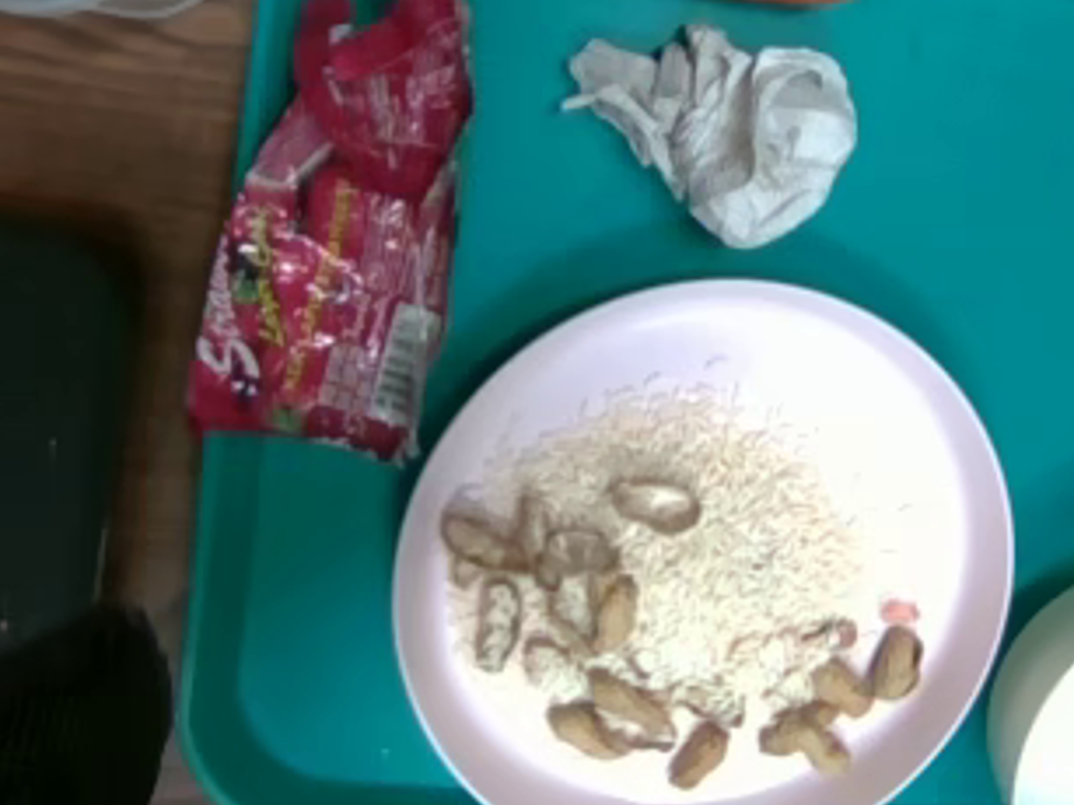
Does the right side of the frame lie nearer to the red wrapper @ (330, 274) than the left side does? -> No
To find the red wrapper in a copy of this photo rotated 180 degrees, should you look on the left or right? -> Right
